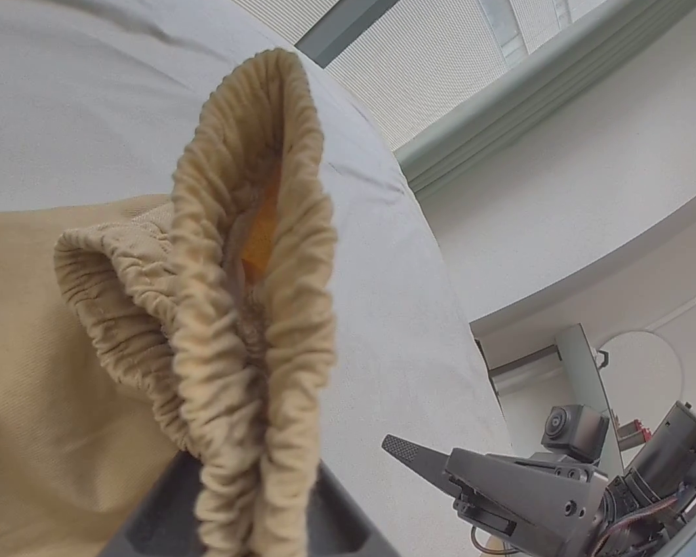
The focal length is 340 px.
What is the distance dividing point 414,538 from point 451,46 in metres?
1.592

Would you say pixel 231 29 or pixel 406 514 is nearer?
pixel 406 514

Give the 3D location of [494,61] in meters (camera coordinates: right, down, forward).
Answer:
(0.733, -0.956, 1.407)

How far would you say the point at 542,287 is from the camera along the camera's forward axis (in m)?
1.707

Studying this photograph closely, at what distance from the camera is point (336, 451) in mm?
334

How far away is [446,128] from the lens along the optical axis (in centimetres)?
155.6

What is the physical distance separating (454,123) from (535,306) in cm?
119.3

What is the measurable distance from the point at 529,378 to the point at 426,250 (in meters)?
1.808

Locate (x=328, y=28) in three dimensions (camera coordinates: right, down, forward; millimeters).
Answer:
(-17, -918, 1085)

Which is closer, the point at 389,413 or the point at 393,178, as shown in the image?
the point at 389,413

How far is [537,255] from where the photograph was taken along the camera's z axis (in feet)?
5.616

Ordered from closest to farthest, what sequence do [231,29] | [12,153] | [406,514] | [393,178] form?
1. [12,153]
2. [406,514]
3. [231,29]
4. [393,178]

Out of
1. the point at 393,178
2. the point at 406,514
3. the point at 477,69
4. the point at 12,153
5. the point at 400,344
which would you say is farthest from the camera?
the point at 477,69

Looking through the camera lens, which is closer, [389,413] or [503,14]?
[389,413]

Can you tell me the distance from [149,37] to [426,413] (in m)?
0.706

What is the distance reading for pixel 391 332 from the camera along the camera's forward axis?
0.545 metres

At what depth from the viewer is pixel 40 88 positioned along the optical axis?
0.190 meters

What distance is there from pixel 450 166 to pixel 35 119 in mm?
1827

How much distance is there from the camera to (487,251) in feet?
5.968

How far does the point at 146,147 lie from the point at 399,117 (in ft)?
4.839

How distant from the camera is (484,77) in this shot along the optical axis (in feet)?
4.817

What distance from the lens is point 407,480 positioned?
417 millimetres

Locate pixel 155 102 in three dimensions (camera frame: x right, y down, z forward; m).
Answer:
(-0.212, -0.206, 0.316)
